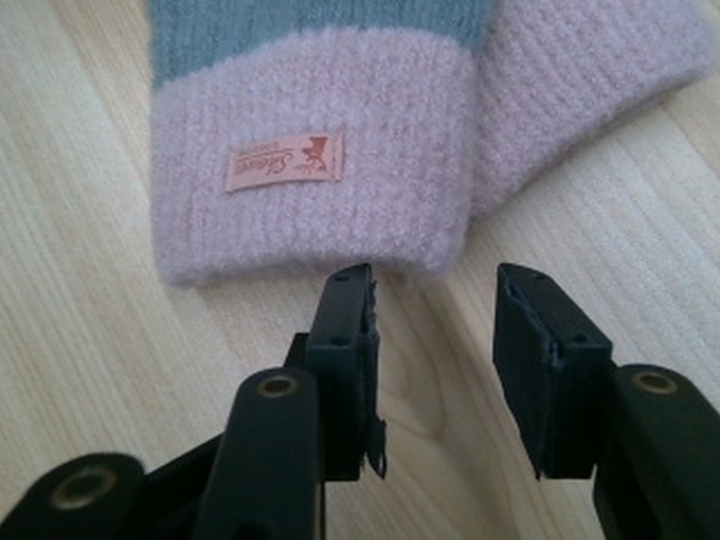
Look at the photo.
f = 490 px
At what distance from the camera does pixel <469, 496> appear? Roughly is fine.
About 5 in.

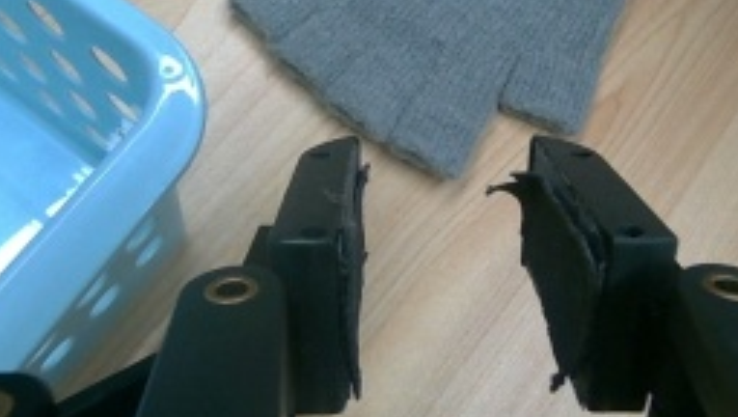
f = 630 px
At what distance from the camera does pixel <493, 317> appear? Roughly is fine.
About 7 in.

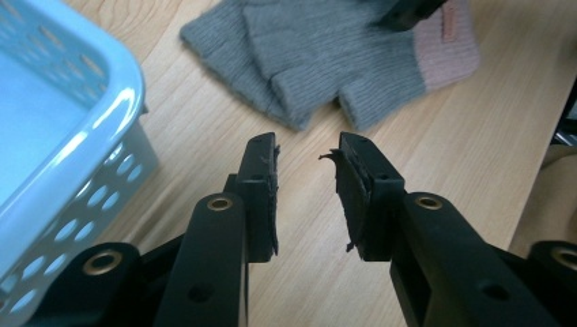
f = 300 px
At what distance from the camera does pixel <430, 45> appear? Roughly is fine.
About 8 in.

